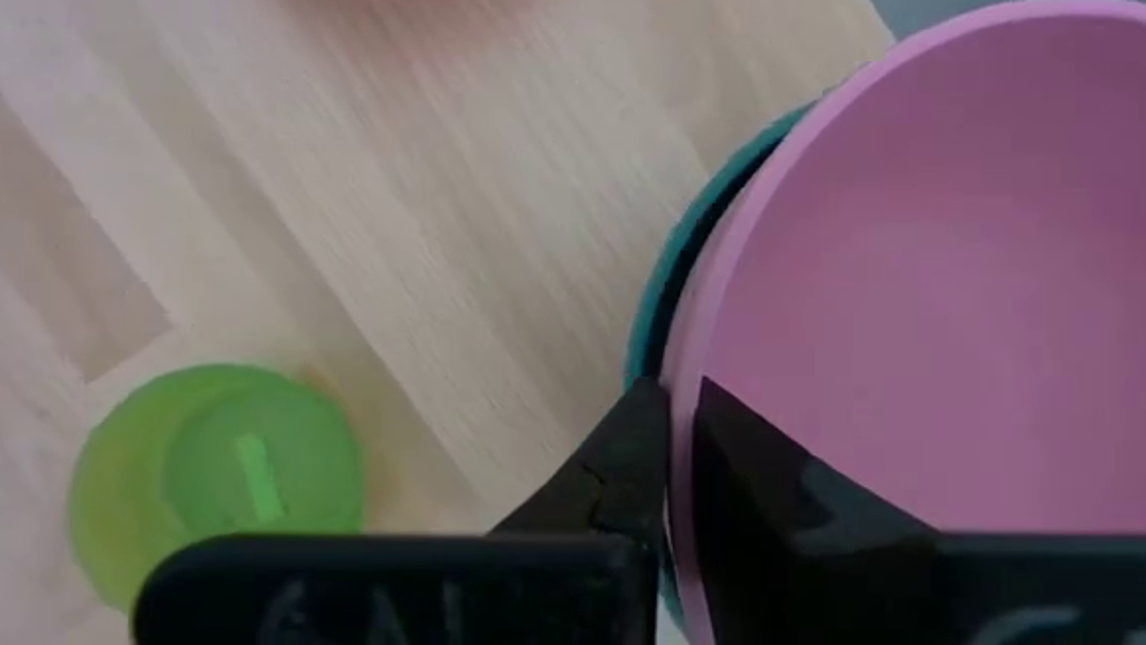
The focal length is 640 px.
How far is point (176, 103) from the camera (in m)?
0.309
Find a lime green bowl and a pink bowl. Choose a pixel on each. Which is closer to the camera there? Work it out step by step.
Lime green bowl: at (221, 454), depth ≈ 30.3 cm
Pink bowl: at (959, 298), depth ≈ 14.1 cm
Compare the depths: 14.1 < 30.3
Answer: pink bowl
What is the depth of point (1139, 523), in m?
0.140
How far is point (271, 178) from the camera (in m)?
0.177
